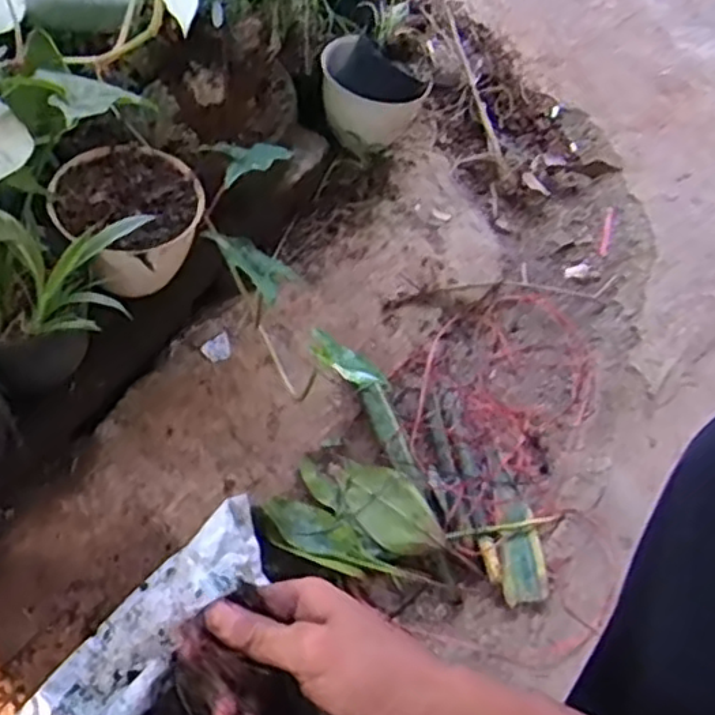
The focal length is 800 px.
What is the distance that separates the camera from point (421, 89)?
3.360ft

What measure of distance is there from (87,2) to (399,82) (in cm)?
40.4

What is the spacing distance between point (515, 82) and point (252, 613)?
3.487 feet

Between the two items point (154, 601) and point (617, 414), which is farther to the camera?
point (617, 414)

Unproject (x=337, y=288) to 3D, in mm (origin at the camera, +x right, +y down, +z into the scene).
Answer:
(-25, -86, 991)

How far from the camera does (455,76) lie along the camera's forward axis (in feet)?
4.013

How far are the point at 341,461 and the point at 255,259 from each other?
0.780ft

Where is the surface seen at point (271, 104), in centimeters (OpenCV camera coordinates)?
(-9.9, -29.3, 92.8)

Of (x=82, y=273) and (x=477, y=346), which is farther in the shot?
(x=477, y=346)

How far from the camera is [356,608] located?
419mm

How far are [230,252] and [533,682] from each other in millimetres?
505

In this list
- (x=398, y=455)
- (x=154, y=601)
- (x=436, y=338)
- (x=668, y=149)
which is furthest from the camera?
(x=668, y=149)

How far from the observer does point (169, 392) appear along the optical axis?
0.868 m

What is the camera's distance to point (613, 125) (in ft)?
4.023

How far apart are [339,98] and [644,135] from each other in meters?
0.480

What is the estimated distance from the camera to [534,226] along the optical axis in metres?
1.132

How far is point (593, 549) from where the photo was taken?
81.5 cm

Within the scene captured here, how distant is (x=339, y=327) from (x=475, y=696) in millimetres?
591

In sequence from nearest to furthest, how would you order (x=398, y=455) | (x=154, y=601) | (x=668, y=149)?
(x=154, y=601) → (x=398, y=455) → (x=668, y=149)

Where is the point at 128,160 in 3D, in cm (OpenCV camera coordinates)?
(-23.7, -20.5, 82.9)

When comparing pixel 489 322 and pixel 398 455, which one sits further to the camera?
pixel 489 322

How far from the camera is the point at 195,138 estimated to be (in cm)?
89.8

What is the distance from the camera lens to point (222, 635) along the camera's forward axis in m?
0.408
